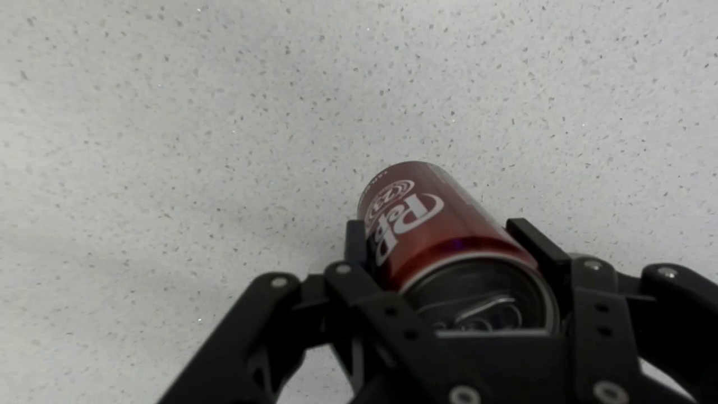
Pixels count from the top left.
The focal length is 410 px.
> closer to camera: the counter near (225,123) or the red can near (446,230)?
Looks like the red can.
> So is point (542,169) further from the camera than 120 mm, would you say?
yep
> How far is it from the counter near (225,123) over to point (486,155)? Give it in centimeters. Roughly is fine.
~16 cm
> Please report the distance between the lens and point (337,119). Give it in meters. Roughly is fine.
0.25 m from the camera.
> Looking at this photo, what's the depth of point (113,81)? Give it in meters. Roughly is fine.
That's 0.23 m.
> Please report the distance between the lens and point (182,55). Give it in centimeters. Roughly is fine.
Around 23 cm.
